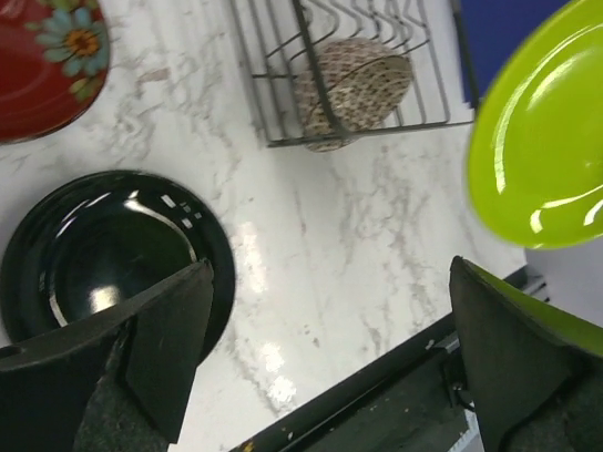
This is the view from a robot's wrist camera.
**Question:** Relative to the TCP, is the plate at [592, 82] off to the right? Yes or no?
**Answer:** yes

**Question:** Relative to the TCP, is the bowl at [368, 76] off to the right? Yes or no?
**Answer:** yes

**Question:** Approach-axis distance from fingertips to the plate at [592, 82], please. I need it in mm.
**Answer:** 103 mm

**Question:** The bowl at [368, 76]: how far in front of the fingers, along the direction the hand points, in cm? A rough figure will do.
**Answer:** 25 cm

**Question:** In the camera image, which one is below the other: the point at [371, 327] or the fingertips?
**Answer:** the point at [371, 327]

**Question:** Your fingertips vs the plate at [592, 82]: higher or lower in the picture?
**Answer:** lower

